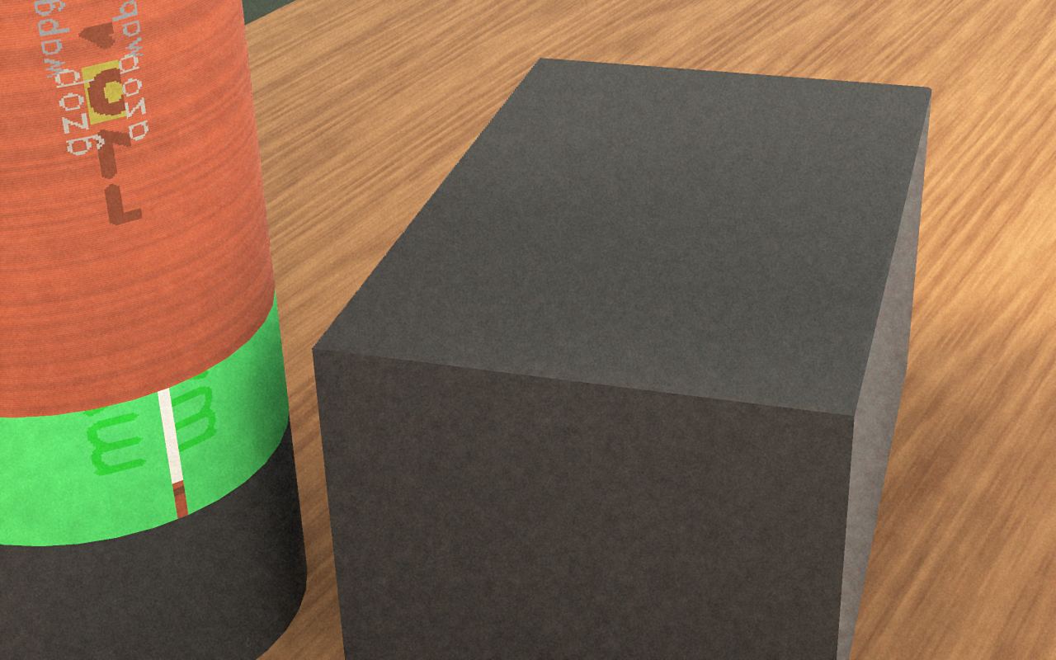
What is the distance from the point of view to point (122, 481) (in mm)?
301

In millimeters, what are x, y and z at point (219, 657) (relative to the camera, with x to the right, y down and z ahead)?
(-59, 62, 329)

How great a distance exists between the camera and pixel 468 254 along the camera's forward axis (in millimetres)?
323

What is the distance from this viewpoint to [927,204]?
504mm

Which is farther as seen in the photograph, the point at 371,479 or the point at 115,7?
the point at 371,479

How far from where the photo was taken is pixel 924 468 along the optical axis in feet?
1.27

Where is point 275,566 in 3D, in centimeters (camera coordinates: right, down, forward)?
(-4.9, 4.6, 33.6)

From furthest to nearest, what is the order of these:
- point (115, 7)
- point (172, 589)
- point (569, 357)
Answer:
point (172, 589)
point (569, 357)
point (115, 7)

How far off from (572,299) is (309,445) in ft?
0.39

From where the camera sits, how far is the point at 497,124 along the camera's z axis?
0.38 m

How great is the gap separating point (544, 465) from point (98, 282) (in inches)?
3.14

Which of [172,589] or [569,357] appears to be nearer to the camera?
[569,357]

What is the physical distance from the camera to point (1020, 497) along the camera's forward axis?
14.81 inches

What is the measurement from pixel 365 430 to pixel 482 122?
280 mm

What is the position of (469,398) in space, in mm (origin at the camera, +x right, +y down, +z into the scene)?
(-10, 12, 291)

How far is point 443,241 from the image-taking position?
32.8 centimetres

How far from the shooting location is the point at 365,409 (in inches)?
11.76

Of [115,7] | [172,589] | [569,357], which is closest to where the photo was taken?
[115,7]

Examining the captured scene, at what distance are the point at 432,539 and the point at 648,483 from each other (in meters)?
0.04

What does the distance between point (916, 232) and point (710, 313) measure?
11.3cm

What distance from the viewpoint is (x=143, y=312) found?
0.29 m

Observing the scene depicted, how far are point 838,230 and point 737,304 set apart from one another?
35mm

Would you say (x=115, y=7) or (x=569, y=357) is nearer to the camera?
(x=115, y=7)
